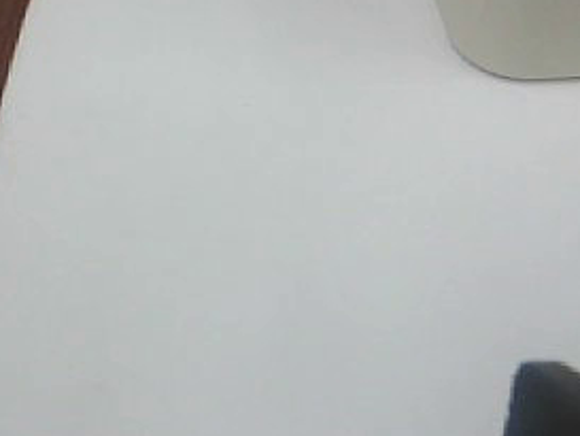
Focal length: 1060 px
Depth of the point at 532,152 from the viewer?
a) 45.9 cm b) 77.2 cm
a)
Is it the case that the point at 519,158 lies farther from the camera than the point at 143,409?
a) No b) Yes
b)
What's the depth of the point at 302,269 in this frame?
a) 41.6 cm b) 65.2 cm
a)
Between the point at 519,158 and the point at 26,326, what's the distance?
a) 21.3 cm b) 5.3 cm c) 10.6 cm d) 43.0 cm
a)
Give me the range from the camera to the point at 547,315.
a) 41.1 cm b) 25.5 cm c) 15.8 cm d) 9.8 cm
a)
i need the depth for the point at 26,326
a) 65.1 cm b) 39.0 cm
b)
I'd like the distance from the camera to the point at 243,328.
a) 70.0 cm b) 22.7 cm c) 39.8 cm
c)
